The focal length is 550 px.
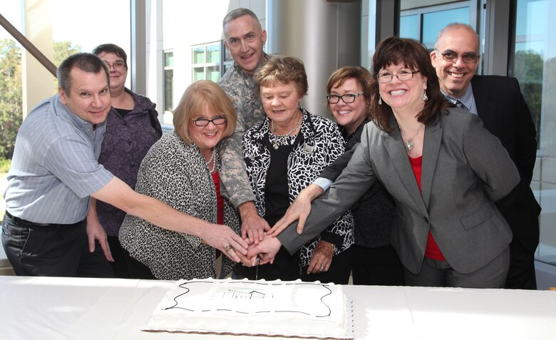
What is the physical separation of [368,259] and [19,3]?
3.03m

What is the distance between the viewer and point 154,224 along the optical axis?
7.24 feet

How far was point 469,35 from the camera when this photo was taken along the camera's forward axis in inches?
95.0

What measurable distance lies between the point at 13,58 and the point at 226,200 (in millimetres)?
2500

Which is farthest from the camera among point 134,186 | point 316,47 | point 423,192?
point 316,47

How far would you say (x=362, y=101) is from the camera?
2498 mm

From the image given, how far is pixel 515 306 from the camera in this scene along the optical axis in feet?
5.43

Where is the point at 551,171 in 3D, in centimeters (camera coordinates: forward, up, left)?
(357, -1, -177)

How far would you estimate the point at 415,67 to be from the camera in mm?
1955

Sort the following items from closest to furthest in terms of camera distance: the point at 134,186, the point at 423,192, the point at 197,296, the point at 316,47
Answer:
the point at 197,296 < the point at 423,192 < the point at 134,186 < the point at 316,47

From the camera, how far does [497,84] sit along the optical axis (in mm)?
2449

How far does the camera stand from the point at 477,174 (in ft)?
6.42

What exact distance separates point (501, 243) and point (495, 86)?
0.80 meters

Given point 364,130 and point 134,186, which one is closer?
point 364,130

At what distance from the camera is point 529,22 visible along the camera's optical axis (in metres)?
3.61

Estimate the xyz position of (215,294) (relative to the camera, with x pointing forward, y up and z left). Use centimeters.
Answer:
(162, -36, 18)

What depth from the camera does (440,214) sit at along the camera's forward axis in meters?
1.98

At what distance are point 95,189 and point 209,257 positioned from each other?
1.88 ft

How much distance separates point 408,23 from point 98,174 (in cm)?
295

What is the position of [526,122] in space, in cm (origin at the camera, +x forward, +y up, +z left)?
(247, 21, -111)

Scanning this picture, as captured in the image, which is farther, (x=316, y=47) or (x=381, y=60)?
(x=316, y=47)

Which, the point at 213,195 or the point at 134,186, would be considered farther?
the point at 134,186

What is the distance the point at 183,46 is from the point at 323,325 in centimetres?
937
